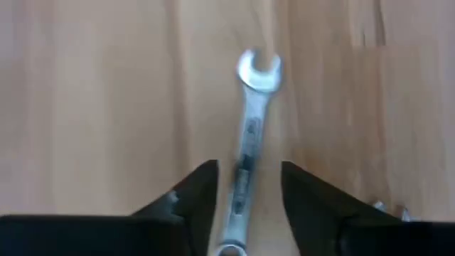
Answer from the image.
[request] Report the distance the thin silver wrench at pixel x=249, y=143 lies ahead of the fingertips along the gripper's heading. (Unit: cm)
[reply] The thin silver wrench at pixel x=249, y=143: 1.4 cm.
